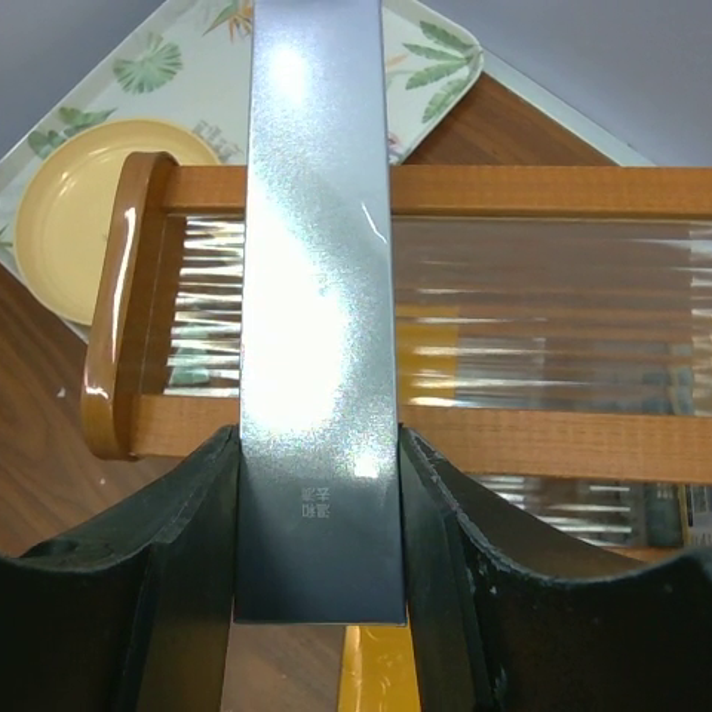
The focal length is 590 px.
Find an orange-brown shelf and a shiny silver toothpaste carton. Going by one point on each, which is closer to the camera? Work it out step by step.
Orange-brown shelf: at (551, 193), depth ≈ 19.4 cm
Shiny silver toothpaste carton: at (321, 267), depth ≈ 14.5 cm
Compare the depths: 14.5 < 19.4
Answer: shiny silver toothpaste carton
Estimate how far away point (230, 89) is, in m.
0.563
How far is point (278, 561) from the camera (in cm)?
12.8
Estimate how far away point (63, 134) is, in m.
0.569
